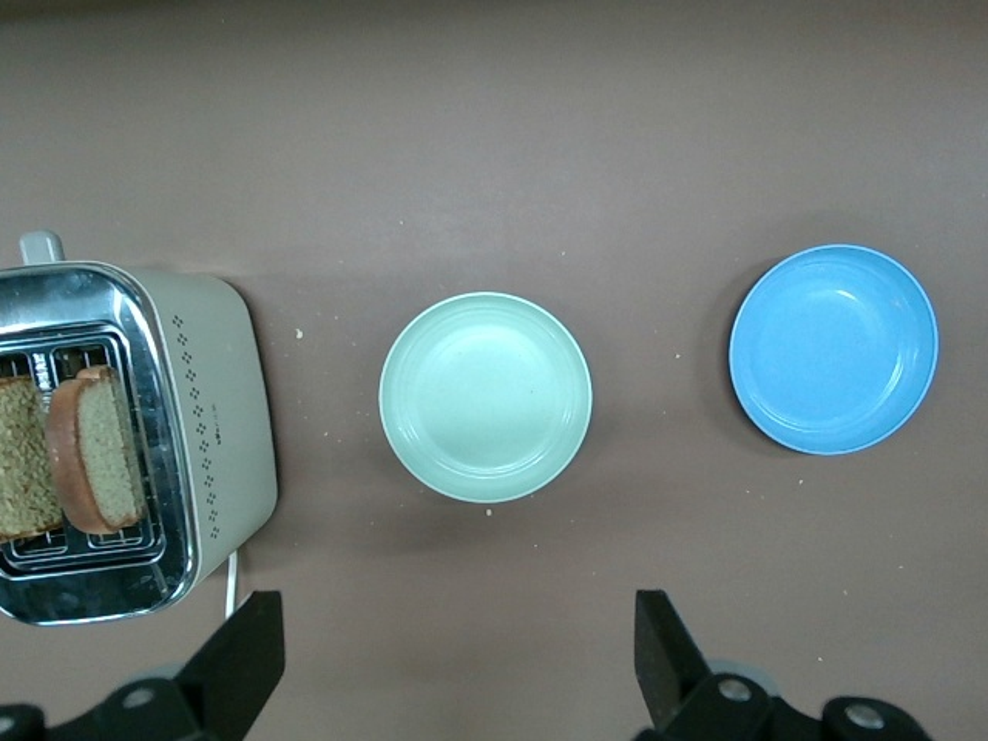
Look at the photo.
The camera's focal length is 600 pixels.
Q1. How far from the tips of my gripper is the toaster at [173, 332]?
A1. 0.351 m

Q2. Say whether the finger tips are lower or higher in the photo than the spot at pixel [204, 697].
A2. higher

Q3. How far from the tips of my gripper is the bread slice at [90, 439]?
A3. 0.320 m

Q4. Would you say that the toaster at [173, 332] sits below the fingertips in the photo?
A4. no

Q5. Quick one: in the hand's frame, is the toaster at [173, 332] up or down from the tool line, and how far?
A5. up 0.071 m

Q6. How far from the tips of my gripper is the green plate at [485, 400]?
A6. 0.416 m

